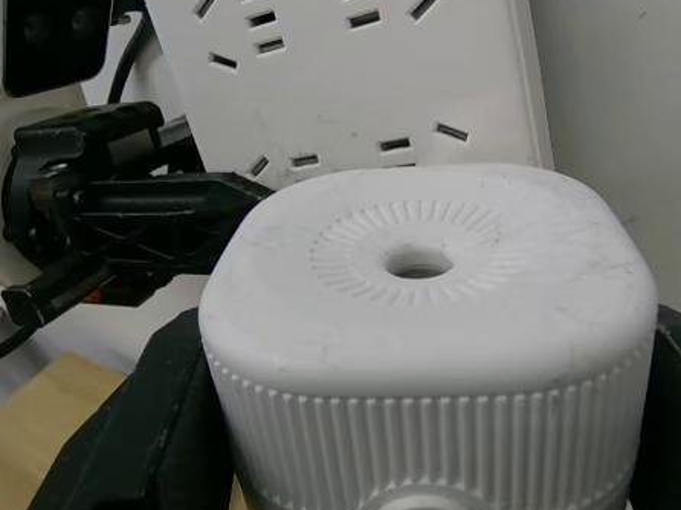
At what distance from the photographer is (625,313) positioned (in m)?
0.065

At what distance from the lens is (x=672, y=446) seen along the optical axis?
0.071 m

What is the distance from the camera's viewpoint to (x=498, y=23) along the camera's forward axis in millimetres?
116

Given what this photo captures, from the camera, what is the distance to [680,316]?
0.257ft

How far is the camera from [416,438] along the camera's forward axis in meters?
0.063

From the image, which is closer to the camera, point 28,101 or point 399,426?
point 399,426

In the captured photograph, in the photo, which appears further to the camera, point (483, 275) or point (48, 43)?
point (48, 43)

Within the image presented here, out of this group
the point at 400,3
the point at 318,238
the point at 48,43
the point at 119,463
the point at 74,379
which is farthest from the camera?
the point at 74,379

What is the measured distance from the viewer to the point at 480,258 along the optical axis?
79mm

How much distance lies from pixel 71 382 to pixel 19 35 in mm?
476

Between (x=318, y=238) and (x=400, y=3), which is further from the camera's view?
(x=400, y=3)

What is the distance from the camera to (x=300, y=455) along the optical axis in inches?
2.67

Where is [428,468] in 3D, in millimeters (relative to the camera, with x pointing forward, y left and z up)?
(64, -9, -23)

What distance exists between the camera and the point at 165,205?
15.6 centimetres

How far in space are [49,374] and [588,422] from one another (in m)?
0.622

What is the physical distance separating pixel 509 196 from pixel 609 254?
0.022m

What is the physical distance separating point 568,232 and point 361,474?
0.140ft

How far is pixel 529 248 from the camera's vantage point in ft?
0.260

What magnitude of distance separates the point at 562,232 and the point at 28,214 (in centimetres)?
16.1

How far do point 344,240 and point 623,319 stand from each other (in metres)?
0.039

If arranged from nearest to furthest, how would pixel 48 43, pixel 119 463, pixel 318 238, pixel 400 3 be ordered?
pixel 119 463 < pixel 318 238 < pixel 400 3 < pixel 48 43

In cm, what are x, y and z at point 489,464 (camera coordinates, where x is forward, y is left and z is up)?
(6.4, -1.6, -2.3)

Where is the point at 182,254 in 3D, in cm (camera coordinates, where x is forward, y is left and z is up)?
(16.0, 4.2, 0.0)
